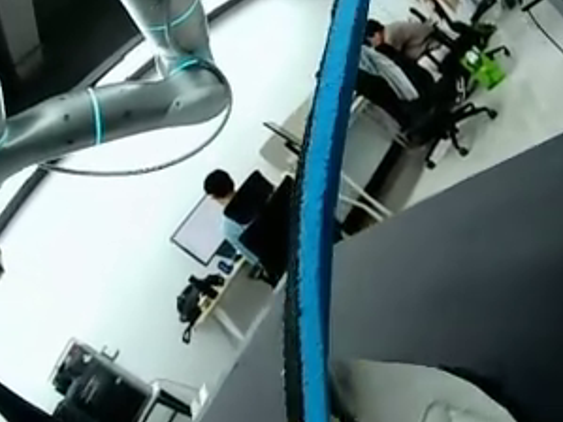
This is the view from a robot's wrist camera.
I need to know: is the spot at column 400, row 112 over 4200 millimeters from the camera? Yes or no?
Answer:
No
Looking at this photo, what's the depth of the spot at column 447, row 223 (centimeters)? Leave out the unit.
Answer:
39.1
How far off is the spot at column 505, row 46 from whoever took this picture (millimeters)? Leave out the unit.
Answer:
3068
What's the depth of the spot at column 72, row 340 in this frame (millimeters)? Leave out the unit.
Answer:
2390
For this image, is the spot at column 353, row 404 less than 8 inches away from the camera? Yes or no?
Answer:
Yes
